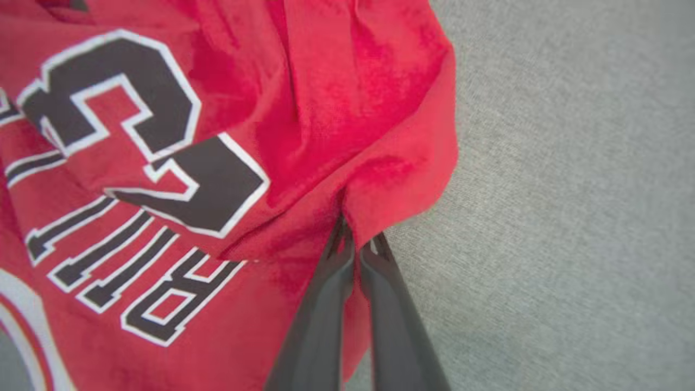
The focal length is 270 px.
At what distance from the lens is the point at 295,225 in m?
0.107

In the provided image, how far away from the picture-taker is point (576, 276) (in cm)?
12.9

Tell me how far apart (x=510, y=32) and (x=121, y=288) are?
235 millimetres

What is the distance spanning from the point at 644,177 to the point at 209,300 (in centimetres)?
22.9

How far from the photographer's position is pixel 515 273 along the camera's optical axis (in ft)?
0.423

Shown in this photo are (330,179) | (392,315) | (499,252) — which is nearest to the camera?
(392,315)

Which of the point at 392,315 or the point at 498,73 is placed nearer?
the point at 392,315

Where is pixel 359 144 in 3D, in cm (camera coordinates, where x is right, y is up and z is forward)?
(0.6, 2.3, 12.0)

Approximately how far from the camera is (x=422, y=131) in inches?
4.19

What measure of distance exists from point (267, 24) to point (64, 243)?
13.3 cm

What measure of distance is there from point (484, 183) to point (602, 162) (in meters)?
0.067

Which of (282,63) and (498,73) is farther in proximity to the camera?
(498,73)

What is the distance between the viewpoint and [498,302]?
127 mm

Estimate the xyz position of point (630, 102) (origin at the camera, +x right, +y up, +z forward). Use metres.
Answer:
(0.159, 0.052, 0.142)

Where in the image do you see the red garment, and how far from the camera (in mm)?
(347, 108), 124 mm

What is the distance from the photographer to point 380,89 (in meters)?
0.129

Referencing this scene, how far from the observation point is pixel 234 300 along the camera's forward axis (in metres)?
0.119

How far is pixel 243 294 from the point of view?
0.119 metres
